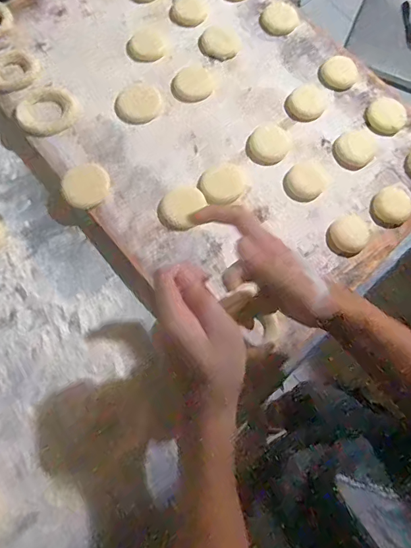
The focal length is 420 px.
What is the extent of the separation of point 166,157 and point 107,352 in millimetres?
239

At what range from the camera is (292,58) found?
0.545m

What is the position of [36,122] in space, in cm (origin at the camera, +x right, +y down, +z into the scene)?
(-21.6, -19.5, 52.1)

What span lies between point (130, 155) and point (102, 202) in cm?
7.1

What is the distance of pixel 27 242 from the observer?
1.732 ft

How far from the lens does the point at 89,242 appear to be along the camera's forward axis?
530 millimetres

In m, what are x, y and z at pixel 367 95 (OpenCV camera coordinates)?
(0.228, -0.249, 0.537)

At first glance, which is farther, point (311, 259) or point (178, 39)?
point (178, 39)

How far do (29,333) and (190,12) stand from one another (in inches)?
19.02

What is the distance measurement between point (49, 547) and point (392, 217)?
50.6 centimetres

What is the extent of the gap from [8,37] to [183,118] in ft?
0.917

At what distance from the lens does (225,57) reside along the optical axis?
549 millimetres

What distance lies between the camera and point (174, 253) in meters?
0.501

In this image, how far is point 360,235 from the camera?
1.663 feet

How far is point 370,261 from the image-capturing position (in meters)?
0.504

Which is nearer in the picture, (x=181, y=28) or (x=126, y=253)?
(x=126, y=253)

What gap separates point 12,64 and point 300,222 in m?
0.439

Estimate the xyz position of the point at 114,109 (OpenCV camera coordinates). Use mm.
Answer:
(-121, -218, 531)

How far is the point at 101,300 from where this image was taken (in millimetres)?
517

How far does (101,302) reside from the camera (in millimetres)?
516
